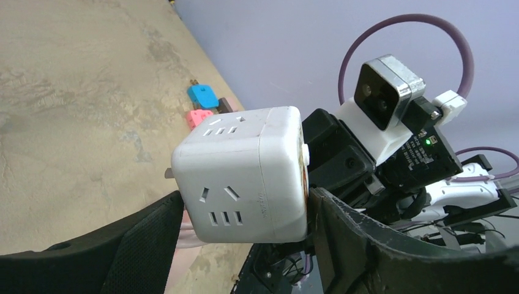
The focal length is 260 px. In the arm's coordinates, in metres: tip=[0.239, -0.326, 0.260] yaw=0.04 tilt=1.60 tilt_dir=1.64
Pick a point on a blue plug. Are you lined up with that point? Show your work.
Blue plug: at (201, 93)
Spot straight below the gripper: (76, 286)
Gap right in the picture ~ 0.060 m
Gap up in the picture ~ 0.386 m
Picture right, in the arm's axes = (cos(yaw), sin(yaw)) = (cos(0.04), sin(0.04)) = (0.999, 0.040)
Picture up, in the arm's axes = (-sin(yaw), cos(yaw)) = (-0.040, 0.999)
Move = gap right * picture right + gap up * picture up = 0.060 * (0.999, 0.040) + 0.386 * (-0.040, 0.999) = (0.044, 0.388) m
Target = tip + move = (0.239, -0.326) + (0.044, 0.388) = (0.283, 0.062) m
Distance to move = sqrt(0.044**2 + 0.388**2) = 0.390 m
Lined up (within 0.02 m)? 0.390 >= 0.02, so no
